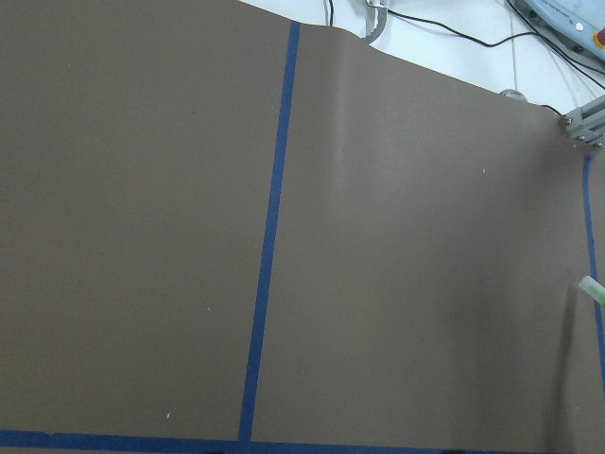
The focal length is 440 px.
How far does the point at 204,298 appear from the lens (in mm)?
353

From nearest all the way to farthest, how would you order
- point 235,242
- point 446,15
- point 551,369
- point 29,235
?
point 29,235 → point 235,242 → point 551,369 → point 446,15

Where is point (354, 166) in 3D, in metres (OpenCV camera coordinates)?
(0.052, -0.061, 0.436)

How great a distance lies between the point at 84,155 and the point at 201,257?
122 millimetres

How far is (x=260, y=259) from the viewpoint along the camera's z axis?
37.8cm

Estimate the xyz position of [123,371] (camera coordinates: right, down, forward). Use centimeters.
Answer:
(-13.1, 10.4, 32.1)

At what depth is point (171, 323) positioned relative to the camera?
340 millimetres

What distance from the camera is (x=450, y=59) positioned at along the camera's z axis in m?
0.679

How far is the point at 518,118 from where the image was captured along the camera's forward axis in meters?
0.537

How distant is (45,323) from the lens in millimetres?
311

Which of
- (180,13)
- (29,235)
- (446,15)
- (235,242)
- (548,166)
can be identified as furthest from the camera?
(446,15)

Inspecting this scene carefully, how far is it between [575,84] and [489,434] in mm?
653

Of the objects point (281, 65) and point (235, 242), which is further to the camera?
point (281, 65)

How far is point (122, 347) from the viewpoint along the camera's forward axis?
0.324 meters

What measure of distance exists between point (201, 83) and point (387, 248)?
23.2cm

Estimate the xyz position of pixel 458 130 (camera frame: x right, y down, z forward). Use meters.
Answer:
(0.177, -0.111, 0.498)

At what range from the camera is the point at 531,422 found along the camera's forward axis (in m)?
0.436

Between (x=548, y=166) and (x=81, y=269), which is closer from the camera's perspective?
(x=81, y=269)

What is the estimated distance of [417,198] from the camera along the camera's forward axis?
17.88 inches

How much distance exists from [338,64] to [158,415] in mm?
367

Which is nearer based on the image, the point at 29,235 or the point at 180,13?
the point at 29,235

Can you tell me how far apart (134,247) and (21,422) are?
0.455ft

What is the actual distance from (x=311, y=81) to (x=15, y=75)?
0.256m
